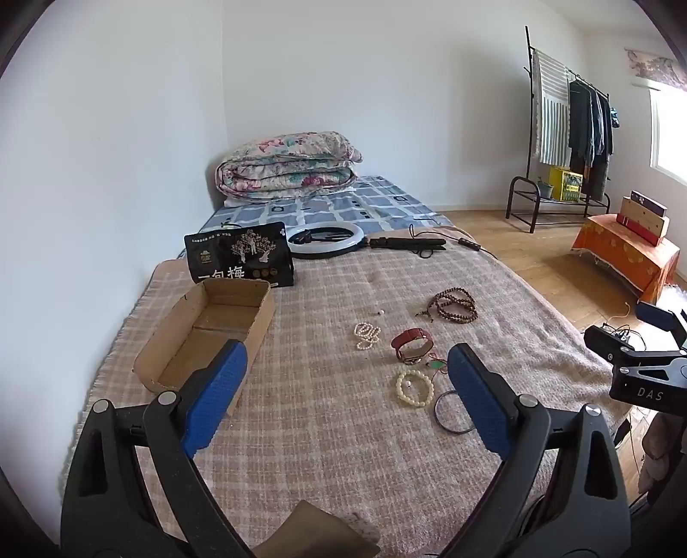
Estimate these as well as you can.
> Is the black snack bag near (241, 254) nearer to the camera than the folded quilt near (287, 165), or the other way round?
The black snack bag, I think.
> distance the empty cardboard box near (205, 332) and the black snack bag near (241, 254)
It comes to 19 centimetres.
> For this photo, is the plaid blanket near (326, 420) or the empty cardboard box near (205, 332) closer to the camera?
The plaid blanket is in front.
